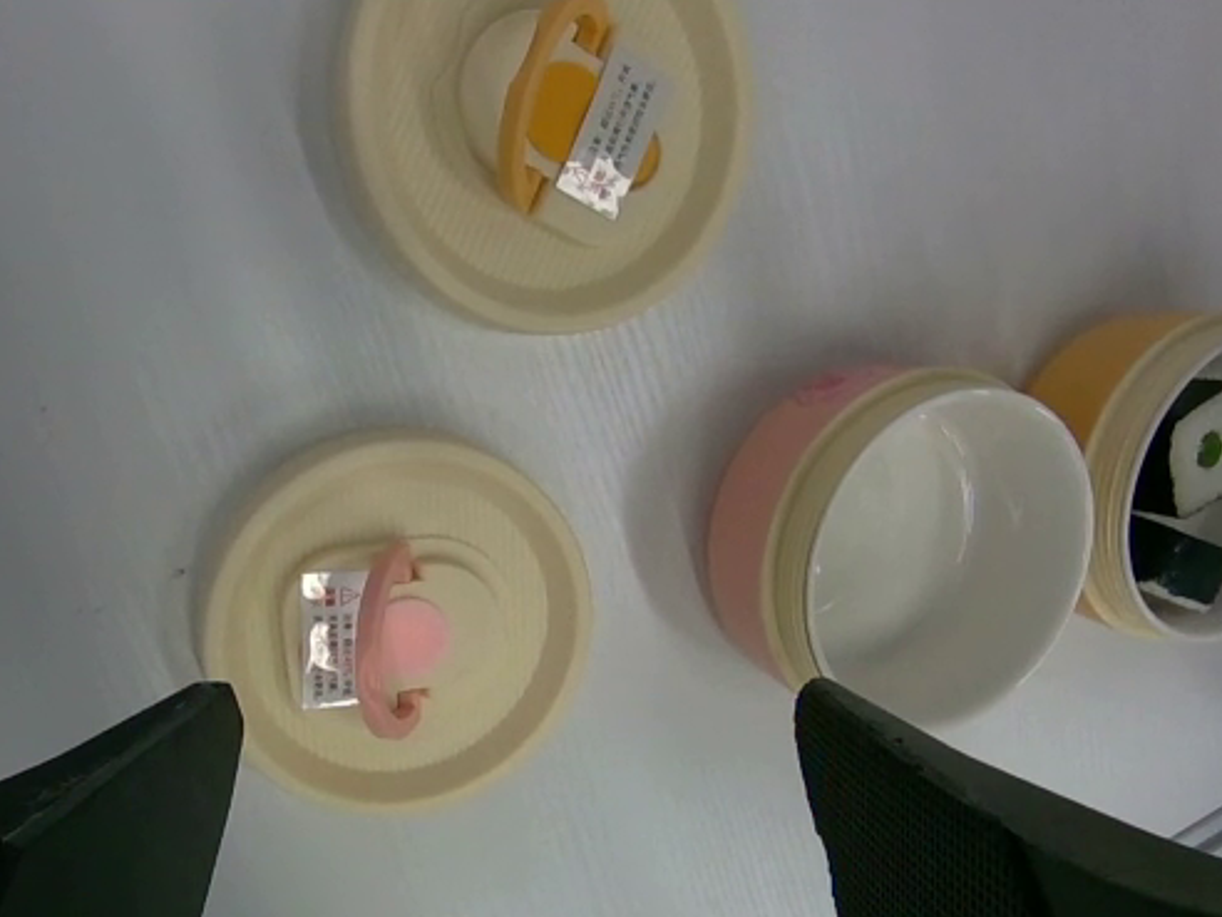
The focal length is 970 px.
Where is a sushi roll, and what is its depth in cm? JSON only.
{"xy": [1198, 456], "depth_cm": 33.9}
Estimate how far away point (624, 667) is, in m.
0.33
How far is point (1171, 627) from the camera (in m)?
0.33
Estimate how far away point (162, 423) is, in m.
0.26
